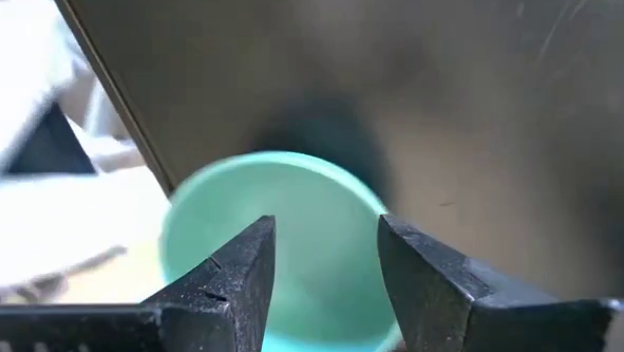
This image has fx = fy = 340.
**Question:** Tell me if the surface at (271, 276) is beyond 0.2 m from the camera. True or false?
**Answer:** False

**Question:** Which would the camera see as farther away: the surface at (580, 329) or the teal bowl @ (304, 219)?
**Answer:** the teal bowl @ (304, 219)

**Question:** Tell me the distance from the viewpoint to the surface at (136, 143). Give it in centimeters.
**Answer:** Roughly 26.5 cm.

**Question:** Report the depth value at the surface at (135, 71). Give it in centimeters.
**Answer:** It's 24.6 cm away.

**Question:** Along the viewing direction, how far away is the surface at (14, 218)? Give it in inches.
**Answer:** Roughly 25.0 in.

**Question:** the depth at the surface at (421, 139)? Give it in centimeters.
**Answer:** Close to 22.5 cm.

